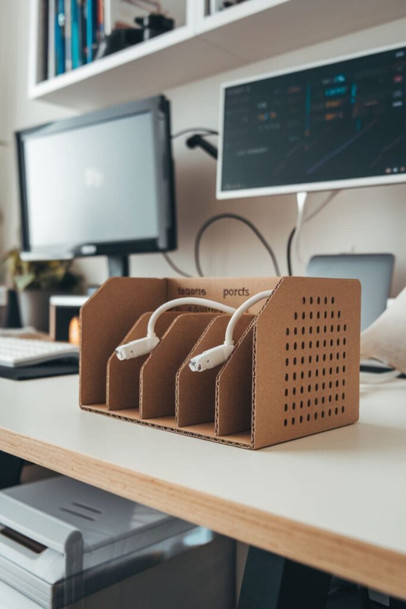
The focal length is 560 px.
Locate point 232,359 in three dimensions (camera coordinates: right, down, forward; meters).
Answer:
(0.03, 0.05, 0.56)

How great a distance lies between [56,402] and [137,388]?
0.38 ft

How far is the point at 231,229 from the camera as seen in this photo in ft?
4.98

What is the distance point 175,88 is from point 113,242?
0.51m

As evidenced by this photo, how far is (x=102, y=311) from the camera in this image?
2.36ft

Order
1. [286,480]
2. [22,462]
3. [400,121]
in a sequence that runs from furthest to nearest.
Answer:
[22,462], [400,121], [286,480]

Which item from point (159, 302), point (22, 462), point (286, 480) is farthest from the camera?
point (22, 462)

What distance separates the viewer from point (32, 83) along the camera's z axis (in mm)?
1741

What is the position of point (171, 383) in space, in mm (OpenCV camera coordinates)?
(-37, 92, 655)

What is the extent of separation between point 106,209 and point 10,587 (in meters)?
0.98

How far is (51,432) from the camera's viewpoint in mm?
580

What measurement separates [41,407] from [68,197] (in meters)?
1.05

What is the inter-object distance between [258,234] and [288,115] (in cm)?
35

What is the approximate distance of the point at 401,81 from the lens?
3.35 ft

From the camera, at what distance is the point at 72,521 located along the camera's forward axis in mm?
880

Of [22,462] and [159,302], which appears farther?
[22,462]

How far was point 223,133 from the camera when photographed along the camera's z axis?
1273 mm

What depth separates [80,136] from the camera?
1.57 metres

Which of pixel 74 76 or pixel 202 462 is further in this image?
pixel 74 76

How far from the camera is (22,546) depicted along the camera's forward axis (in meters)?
0.83

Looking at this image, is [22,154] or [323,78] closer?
[323,78]

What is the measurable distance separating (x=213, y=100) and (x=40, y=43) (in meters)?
0.61

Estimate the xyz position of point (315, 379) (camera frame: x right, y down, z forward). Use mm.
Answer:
(120, 79, 600)
